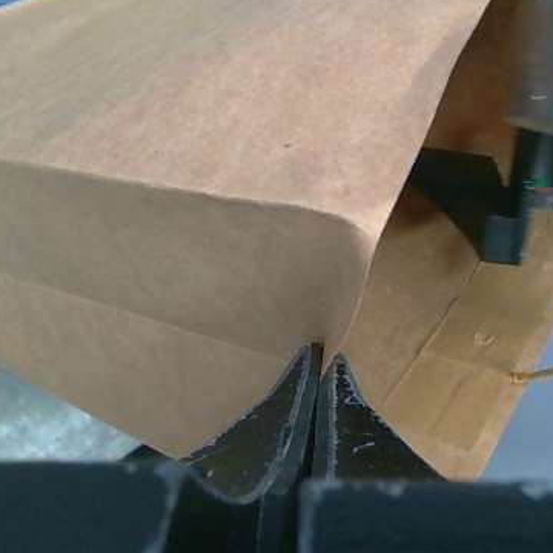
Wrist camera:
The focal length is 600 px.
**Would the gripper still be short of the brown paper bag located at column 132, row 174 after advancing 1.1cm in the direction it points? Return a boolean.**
true

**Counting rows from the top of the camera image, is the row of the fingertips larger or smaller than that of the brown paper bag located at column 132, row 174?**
larger

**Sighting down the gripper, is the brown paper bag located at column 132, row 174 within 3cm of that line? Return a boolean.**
false

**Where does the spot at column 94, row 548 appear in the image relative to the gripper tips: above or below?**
below

